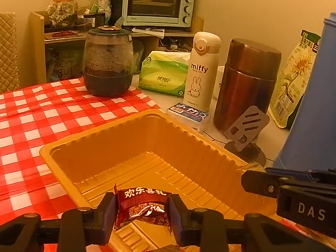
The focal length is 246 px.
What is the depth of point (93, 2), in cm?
126.8
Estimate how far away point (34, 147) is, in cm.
40.8
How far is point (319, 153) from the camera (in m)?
0.315
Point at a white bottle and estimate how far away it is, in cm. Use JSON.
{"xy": [201, 69], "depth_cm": 51.3}
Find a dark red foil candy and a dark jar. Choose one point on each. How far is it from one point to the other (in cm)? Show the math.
Dark red foil candy: pixel (141, 209), depth ≈ 14.3 cm
Dark jar: pixel (109, 63), depth ≈ 54.1 cm
Offset across the image ≈ 23.0 cm
Depth offset = 54.1 - 14.3 = 39.8 cm
Total distance = √(offset across the image² + depth offset²) = √(23.0² + 39.8²) = 46.0 cm
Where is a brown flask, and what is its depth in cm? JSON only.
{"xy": [246, 82], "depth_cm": 43.3}
